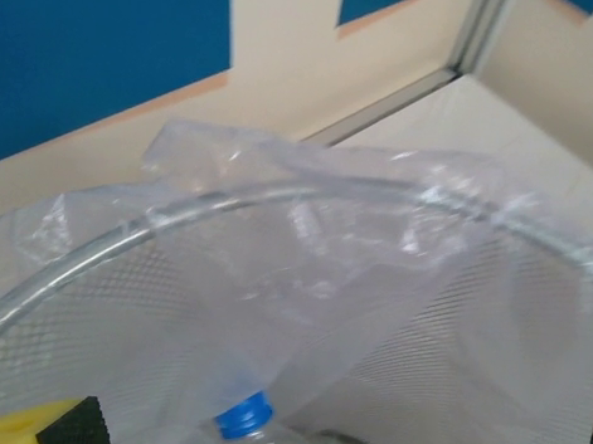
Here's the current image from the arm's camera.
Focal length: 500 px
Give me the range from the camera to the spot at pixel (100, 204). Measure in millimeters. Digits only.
146
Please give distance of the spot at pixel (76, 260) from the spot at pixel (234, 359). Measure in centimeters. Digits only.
8.6
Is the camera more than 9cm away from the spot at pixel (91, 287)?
yes
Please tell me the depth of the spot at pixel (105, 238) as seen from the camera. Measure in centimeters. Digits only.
14.4
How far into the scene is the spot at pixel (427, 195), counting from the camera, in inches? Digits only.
6.4
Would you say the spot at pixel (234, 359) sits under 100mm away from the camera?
no
